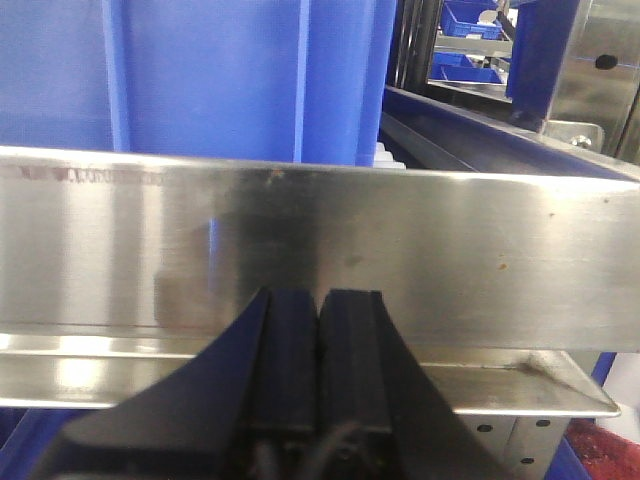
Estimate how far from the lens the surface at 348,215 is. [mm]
Maybe 171 millimeters.

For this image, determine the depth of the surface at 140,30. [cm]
I'd say 15.9 centimeters.

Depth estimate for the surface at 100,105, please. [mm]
The camera is 172 millimeters from the surface at 100,105.

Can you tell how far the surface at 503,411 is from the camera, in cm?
Around 20.3 centimeters.

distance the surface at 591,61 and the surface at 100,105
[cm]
I'd say 23.2 centimeters.

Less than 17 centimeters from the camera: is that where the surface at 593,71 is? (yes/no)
No.

